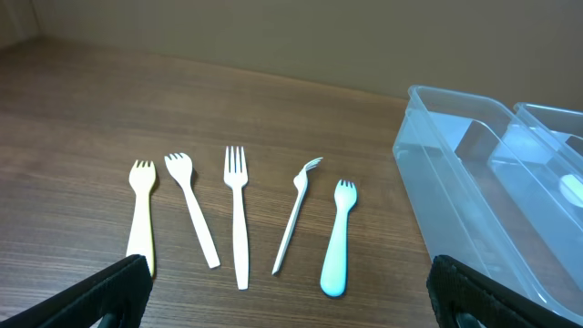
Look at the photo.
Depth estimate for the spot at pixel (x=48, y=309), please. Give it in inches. 2.4 in.
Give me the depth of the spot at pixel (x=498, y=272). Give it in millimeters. 197 mm.
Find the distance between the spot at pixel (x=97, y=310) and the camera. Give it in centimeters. 7.1 cm.
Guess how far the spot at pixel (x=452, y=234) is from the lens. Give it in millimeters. 263 mm.
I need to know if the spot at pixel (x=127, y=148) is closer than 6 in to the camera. Nope.
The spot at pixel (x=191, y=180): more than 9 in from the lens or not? Yep.
